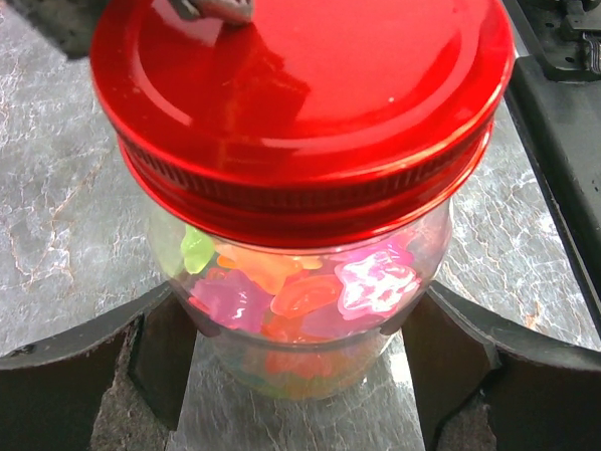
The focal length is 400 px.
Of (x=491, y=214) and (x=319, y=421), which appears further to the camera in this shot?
(x=491, y=214)

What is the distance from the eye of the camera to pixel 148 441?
3.72 inches

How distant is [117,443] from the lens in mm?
80

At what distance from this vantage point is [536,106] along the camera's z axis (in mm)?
247

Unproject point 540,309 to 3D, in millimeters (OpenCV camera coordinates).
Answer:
(107, 38, 173)

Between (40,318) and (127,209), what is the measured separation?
63 mm

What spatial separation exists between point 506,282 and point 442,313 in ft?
0.332

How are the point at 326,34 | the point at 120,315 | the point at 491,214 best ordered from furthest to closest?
the point at 491,214 → the point at 120,315 → the point at 326,34

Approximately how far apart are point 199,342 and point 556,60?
0.280m

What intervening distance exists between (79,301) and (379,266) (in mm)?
154

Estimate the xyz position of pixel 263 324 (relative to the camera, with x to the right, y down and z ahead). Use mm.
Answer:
(-7, 19, 76)

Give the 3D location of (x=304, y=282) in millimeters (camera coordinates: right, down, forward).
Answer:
(1, 10, 68)

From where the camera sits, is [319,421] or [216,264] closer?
[216,264]

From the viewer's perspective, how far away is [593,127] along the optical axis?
23.5 centimetres

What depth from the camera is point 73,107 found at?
242mm

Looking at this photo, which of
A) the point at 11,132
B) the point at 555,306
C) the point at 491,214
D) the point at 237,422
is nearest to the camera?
the point at 237,422

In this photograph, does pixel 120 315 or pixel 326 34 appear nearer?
pixel 326 34

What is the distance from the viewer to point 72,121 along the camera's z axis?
23.6 cm

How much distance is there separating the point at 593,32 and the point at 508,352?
30.3 centimetres

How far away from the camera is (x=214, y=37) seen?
2.38 inches

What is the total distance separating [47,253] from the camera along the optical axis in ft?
0.615

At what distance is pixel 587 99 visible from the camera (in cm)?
24.8

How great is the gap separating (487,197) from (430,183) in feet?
0.573
